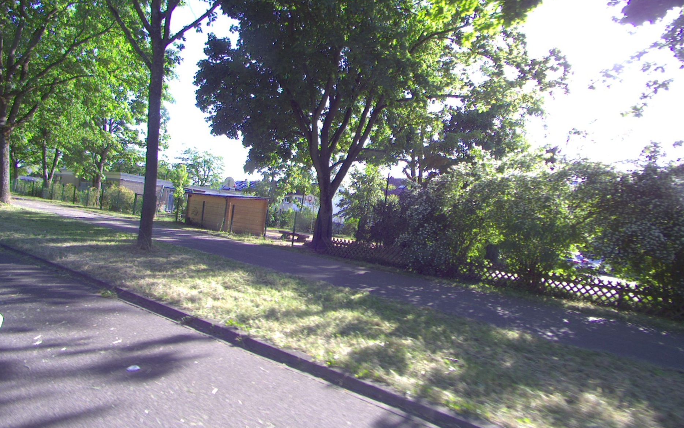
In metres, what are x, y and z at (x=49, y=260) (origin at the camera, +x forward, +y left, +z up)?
(7.33, 5.96, -0.91)

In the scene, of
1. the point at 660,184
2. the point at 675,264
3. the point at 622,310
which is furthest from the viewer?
the point at 622,310

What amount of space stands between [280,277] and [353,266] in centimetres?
422

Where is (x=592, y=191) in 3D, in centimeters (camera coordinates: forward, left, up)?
(1009, -697, 60)

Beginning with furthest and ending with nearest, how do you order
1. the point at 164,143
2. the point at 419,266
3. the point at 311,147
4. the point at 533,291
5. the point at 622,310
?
the point at 164,143 → the point at 311,147 → the point at 419,266 → the point at 533,291 → the point at 622,310

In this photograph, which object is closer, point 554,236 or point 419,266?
point 554,236

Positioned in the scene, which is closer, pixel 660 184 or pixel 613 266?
pixel 660 184

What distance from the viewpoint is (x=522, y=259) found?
991cm

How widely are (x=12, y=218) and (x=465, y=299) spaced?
15.6 meters

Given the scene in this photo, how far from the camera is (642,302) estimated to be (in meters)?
9.39

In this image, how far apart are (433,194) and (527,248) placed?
335 centimetres

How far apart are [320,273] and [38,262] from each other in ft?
19.8

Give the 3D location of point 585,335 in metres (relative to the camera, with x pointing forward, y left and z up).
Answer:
(6.28, -4.26, -2.05)

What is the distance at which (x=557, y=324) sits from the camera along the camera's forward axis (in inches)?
268

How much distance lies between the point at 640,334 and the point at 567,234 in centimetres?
334

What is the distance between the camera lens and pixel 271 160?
1950cm

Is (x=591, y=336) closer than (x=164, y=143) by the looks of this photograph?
Yes

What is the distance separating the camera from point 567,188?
9488mm

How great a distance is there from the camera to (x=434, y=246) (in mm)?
11072

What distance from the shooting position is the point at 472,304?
25.6ft

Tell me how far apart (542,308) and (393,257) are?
579 centimetres

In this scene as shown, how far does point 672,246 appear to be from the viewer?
800 cm

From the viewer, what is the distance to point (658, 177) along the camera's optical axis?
8.93m
